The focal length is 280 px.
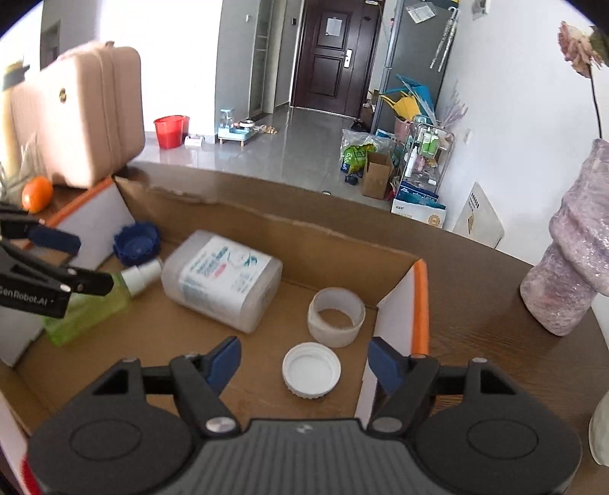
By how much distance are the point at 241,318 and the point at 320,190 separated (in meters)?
1.93

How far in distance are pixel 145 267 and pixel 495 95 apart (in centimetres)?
149.1

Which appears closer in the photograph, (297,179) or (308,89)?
(297,179)

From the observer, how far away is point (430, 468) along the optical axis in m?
0.04

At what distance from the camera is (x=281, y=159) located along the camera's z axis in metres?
2.35

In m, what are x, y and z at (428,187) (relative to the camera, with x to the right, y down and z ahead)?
(0.774, -0.558, 1.625)

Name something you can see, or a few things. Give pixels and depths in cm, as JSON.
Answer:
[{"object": "box floor", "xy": [152, 343], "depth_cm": 19.6}, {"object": "white screw cap", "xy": [311, 369], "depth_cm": 18.7}]

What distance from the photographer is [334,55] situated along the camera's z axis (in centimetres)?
324.0

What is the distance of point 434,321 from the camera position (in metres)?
0.25

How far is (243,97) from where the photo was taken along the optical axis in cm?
263.7

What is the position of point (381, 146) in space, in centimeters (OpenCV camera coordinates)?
(65.1, -111.1, 219.9)

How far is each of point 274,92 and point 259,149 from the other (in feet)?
4.92

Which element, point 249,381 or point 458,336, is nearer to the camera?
point 249,381

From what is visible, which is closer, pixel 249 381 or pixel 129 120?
pixel 249 381

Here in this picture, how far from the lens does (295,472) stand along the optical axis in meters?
0.04

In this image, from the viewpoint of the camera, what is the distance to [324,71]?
3.45m

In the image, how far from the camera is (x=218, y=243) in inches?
8.85

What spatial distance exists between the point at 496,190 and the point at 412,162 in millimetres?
814
